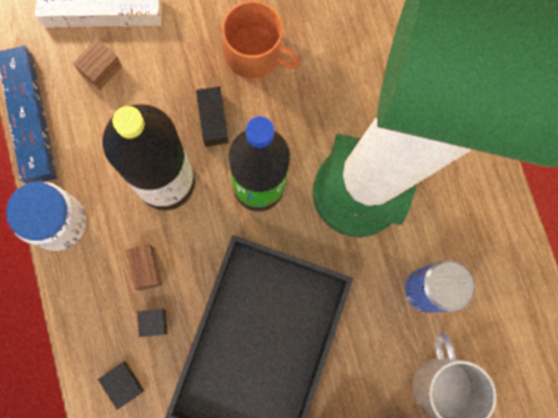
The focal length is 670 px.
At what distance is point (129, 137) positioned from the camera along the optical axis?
711mm

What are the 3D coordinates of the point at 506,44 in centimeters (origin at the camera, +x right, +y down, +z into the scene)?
(12.5, -9.1, 37.5)

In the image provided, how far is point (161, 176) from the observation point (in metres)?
0.796

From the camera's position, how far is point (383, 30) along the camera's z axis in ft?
3.471

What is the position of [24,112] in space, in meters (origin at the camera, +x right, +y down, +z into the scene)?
(-0.376, -0.142, 0.977)

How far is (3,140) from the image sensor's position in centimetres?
166.7

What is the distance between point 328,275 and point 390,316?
0.116m

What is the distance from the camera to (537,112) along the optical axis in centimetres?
38.4

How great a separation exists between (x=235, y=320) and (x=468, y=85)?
2.153 ft

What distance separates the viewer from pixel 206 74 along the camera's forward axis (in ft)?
3.399

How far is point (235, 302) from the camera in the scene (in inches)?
38.41

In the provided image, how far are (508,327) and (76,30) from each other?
79.2 cm

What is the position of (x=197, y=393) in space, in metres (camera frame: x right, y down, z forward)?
(-0.115, 0.262, 0.952)

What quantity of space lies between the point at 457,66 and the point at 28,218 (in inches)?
26.39

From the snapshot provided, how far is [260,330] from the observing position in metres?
0.970

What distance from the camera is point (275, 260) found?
988mm
